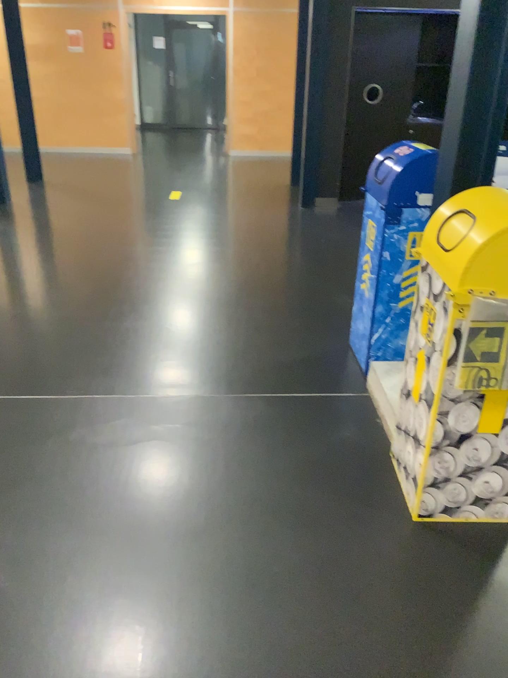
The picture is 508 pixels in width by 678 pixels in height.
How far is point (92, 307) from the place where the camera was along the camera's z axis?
3.55 meters

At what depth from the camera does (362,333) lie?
9.02ft

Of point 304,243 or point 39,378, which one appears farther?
point 304,243

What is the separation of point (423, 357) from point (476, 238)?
1.45 ft

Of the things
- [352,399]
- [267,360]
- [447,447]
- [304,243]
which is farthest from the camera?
[304,243]

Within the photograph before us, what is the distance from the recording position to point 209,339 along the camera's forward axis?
3.17 meters

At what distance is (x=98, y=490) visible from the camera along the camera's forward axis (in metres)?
2.05

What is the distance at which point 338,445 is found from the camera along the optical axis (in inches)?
91.7

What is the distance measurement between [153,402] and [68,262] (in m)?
2.18

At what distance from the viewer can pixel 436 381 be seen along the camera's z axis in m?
1.72

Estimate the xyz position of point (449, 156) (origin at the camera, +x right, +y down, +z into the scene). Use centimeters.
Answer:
(72, -64, 207)

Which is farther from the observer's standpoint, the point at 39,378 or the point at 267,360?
the point at 267,360

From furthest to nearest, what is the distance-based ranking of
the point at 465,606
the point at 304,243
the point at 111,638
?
the point at 304,243 > the point at 465,606 > the point at 111,638

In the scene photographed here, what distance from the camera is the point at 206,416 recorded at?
2500mm

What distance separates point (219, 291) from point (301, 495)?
2.01 m

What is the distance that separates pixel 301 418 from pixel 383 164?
1.18 metres

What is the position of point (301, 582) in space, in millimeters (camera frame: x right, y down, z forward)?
(148, 761, 1710)

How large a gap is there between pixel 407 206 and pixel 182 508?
158 centimetres

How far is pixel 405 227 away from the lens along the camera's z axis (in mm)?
2514

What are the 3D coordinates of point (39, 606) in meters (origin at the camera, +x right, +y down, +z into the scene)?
(-0.61, 0.79, 1.62)

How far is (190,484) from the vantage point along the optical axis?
6.86ft

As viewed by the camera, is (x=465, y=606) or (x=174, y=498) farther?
(x=174, y=498)

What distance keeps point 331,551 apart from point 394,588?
0.22 metres
